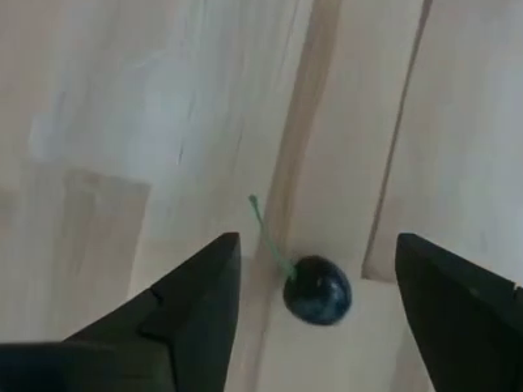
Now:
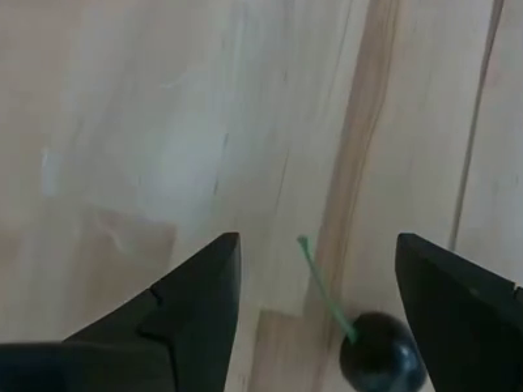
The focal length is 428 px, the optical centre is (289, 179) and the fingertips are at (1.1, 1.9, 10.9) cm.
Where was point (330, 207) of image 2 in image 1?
[278, 171]
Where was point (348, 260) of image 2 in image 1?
[293, 217]
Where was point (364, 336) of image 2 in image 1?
[301, 274]
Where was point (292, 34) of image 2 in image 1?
[247, 18]
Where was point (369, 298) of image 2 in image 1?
[309, 246]
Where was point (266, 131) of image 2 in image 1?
[224, 105]
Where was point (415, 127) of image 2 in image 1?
[352, 103]
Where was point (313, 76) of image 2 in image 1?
[265, 56]
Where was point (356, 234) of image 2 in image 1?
[300, 195]
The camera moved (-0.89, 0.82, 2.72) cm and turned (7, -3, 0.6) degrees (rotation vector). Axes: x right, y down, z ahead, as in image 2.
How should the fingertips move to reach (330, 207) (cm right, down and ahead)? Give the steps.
In image 1: (278, 171)
Lens distortion: small
With the camera's turn undone = (278, 171) rotated by (-7, 3, -0.6) degrees = (301, 223)
Shift in x = 301 - 330 = -29 px
Pixels from centre = 301 - 289 = 12 px
Depth = (focal length * move right - pixels from centre * move ahead) / shift = (428 * (-0.89) - 12 * 2.72) / (-29) = (-380.92 - 32.64) / (-29) = -413.56 / (-29) = 14.3 cm
Right of the camera = (x - centre x) * depth / focal length = (330 - 289) * 14.3 / 428 = 1.4 cm
Down from the camera = (y - centre y) * depth / focal length = (207 - 179) * 14.3 / 428 = 0.9 cm
From the fingertips = (right, down, depth) - fingertips = (1.4, 0.9, 14.3) - (1.1, 1.9, 10.9) = (0.3, -1.0, 3.4) cm
Would closing now pinch that exact spot? no
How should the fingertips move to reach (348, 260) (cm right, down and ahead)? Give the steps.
In image 1: (293, 217)
Lens distortion: small
With the camera's turn undone = (293, 217) rotated by (-7, 3, -0.6) degrees = (316, 271)
Shift in x = 316 - 348 = -32 px
Pixels from centre = 316 - 289 = 27 px
Depth = (focal length * move right - pixels from centre * move ahead) / shift = (428 * (-0.89) - 27 * 2.72) / (-32) = (-380.92 - 73.44) / (-32) = -454.36 / (-32) = 14.2 cm
Right of the camera = (x - centre x) * depth / focal length = (348 - 289) * 14.2 / 428 = 2.0 cm
Down from the camera = (y - centre y) * depth / focal length = (260 - 179) * 14.2 / 428 = 2.7 cm
From the fingertips = (right, down, depth) - fingertips = (2.0, 2.7, 14.2) - (1.1, 1.9, 10.9) = (0.9, 0.8, 3.3) cm
Would closing now pinch that exact spot? no
